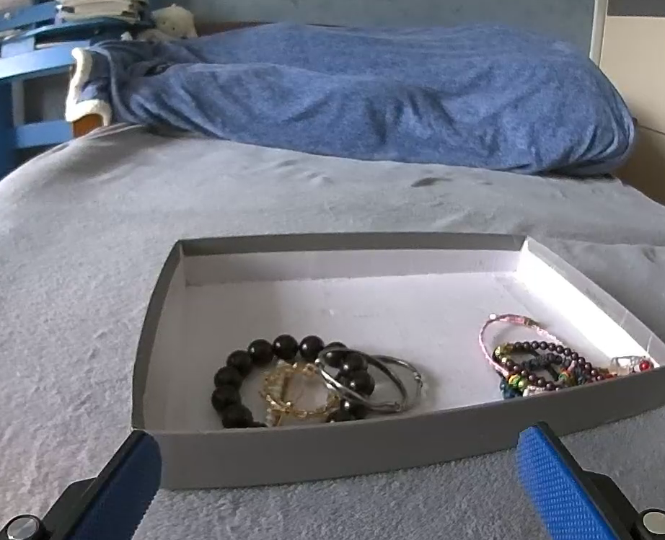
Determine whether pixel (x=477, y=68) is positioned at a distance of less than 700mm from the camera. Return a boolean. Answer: False
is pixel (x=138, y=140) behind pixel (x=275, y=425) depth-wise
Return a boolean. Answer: True
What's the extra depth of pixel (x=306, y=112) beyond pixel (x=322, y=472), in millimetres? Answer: Approx. 774mm.
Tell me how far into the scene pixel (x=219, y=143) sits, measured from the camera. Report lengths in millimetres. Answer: Approx. 886mm.
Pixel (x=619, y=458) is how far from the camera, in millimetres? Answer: Approx. 179mm.
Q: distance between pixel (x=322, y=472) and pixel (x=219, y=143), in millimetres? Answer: Approx. 833mm.
